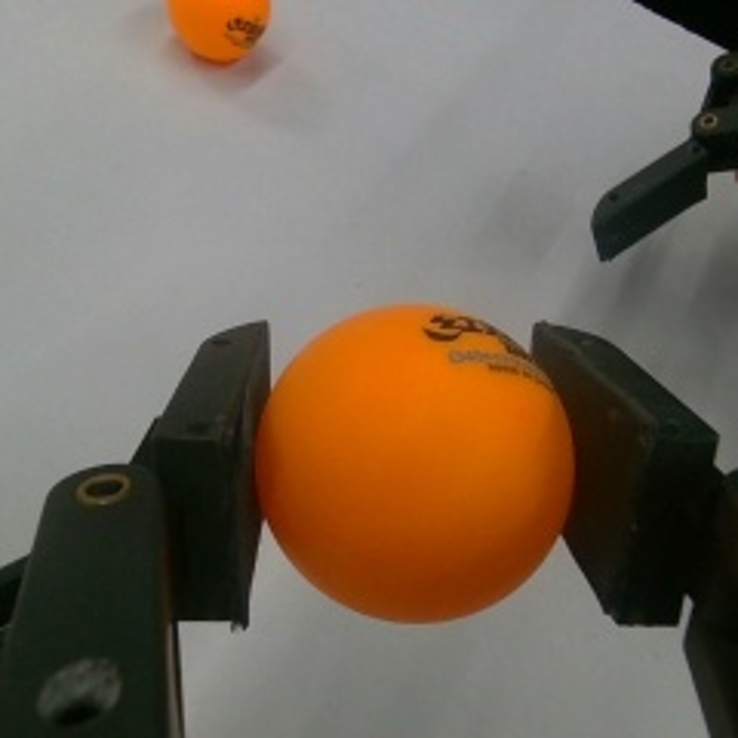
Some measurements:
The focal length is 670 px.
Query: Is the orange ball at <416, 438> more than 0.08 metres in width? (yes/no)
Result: No
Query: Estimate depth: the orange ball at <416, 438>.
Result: 0.078 metres
